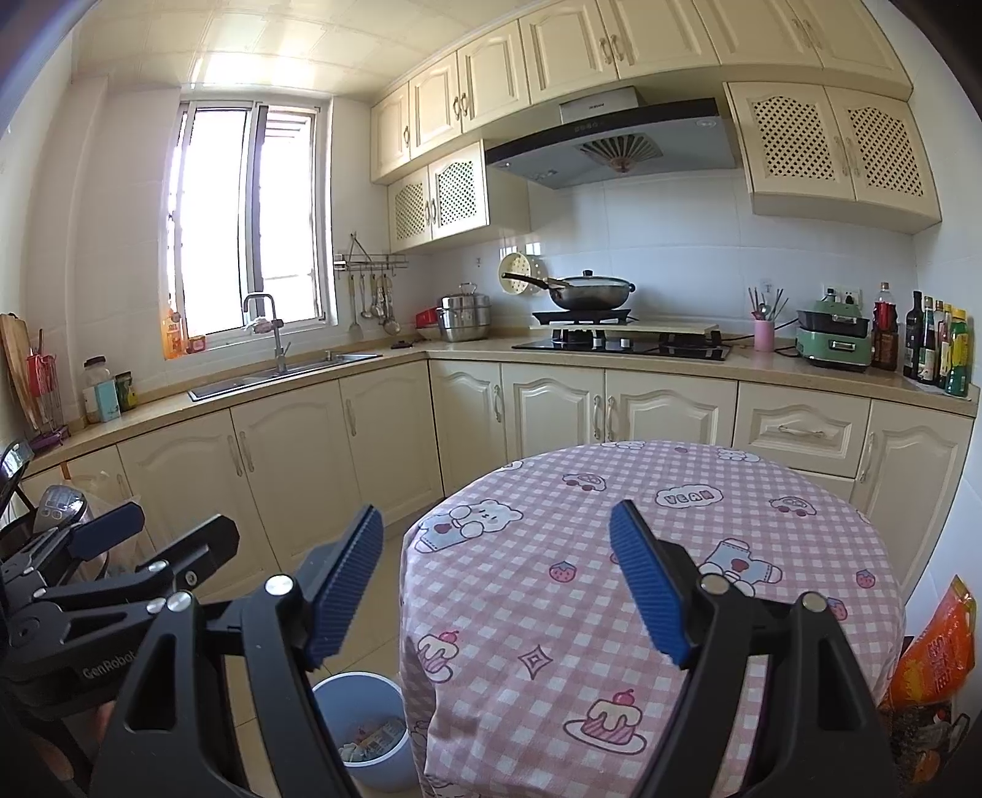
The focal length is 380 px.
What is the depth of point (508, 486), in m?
0.514
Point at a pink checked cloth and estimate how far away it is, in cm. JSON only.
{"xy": [537, 685], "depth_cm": 20.8}
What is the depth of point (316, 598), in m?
0.075
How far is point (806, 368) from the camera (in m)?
0.774
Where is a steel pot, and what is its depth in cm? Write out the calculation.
Pixel: (461, 314)
Endpoints: (437, 316), (490, 308)
Apparent size = √((490 - 437)² + (316 - 308)²) = 54 px
True size ≈ 26.8 cm
Depth = focal length × true size / apparent size = 380 × 26.8 / 54 = 188.6 cm
